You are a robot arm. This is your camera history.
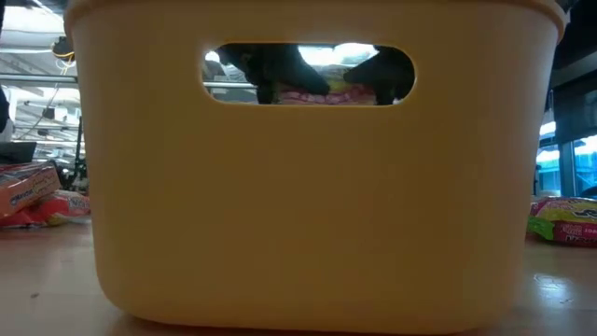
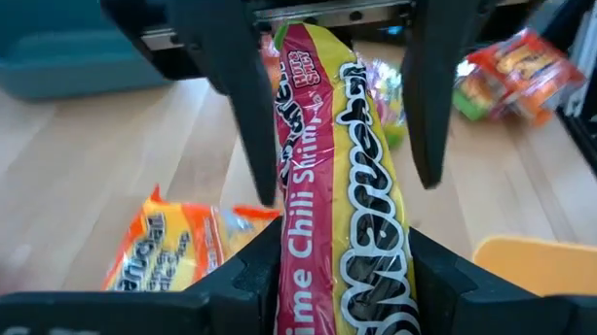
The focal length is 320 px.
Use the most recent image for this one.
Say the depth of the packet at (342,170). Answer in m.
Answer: 0.08
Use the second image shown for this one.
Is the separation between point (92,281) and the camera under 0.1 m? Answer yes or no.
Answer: No
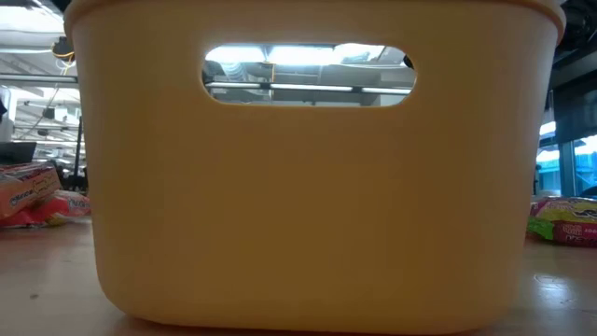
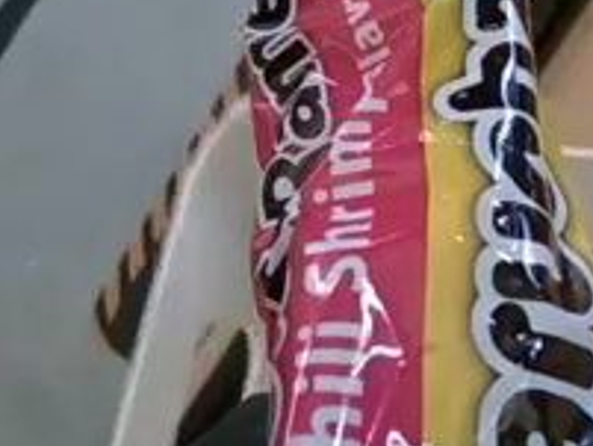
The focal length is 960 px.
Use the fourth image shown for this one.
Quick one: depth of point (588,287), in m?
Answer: 0.08
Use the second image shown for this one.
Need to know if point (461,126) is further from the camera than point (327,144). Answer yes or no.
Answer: Yes
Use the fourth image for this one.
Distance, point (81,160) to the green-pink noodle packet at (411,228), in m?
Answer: 1.36
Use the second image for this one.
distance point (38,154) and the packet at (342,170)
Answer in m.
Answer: 0.33
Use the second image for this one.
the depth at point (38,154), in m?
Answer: 0.29
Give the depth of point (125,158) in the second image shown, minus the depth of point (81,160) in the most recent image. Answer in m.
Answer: -1.09
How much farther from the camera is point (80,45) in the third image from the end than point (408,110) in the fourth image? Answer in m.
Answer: 0.30
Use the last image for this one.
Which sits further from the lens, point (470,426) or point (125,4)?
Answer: point (125,4)
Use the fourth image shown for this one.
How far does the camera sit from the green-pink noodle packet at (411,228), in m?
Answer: 0.08
